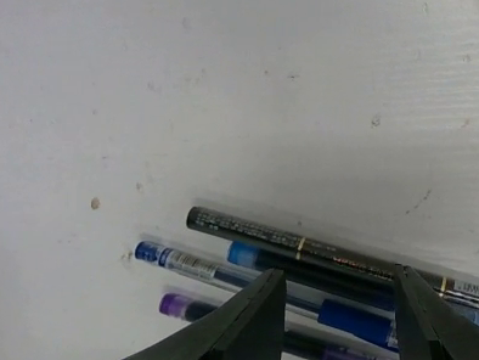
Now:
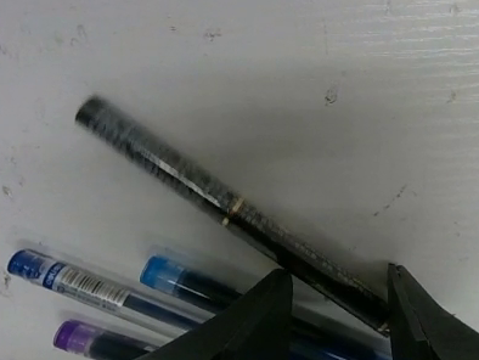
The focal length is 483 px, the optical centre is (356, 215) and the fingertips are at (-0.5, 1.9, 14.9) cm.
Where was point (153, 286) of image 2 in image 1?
[236, 262]
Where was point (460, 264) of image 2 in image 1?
[474, 256]
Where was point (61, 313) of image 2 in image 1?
[165, 286]
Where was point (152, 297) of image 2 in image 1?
[236, 269]
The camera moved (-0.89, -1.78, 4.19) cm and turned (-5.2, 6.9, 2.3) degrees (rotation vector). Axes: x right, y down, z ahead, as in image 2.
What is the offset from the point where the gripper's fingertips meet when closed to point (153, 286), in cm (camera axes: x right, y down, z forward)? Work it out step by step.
Same point in image 1: (236, 262)
Lens distortion: small
Without the rotation = (236, 262) rotated by (5.2, -6.9, -2.3) degrees = (174, 225)
Shift in y = 225 - 286 = -61 px
Pixels from centre = 225 - 215 = 10 px
Depth = (focal length * move down - pixels from centre * move ahead) / shift = (483 * (-1.78) - 10 * 4.19) / (-61) = (-859.74 - 41.9) / (-61) = -901.64 / (-61) = 14.8 cm
Right of the camera = (x - centre x) * depth / focal length = (153 - 356) * 14.8 / 483 = -6.2 cm
Down from the camera = (y - centre y) * depth / focal length = (286 - 215) * 14.8 / 483 = 2.2 cm
Offset = (right, down, depth) - fingertips = (-6.2, 2.2, 14.8) - (-0.5, 1.9, 14.9) = (-5.7, 0.3, -0.1) cm
Is that point where the fingertips would close? no
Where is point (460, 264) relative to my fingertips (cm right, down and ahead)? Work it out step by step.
Same point in image 1: (474, 256)
Lens distortion: small
Without the rotation = (474, 256) rotated by (5.2, -6.9, -2.3) degrees = (414, 208)
Shift in y = 208 - 264 = -56 px
Pixels from centre = 208 - 215 = -7 px
Depth = (focal length * move down - pixels from centre * move ahead) / shift = (483 * (-1.78) - (-7) * 4.19) / (-56) = (-859.74 - (-29.33)) / (-56) = -830.41 / (-56) = 14.8 cm
Right of the camera = (x - centre x) * depth / focal length = (460 - 356) * 14.8 / 483 = 3.2 cm
Down from the camera = (y - centre y) * depth / focal length = (264 - 215) * 14.8 / 483 = 1.5 cm
Offset = (right, down, depth) - fingertips = (3.2, 1.5, 14.8) - (-0.5, 1.9, 14.9) = (3.7, -0.4, -0.1) cm
Is that point where the fingertips would close? maybe
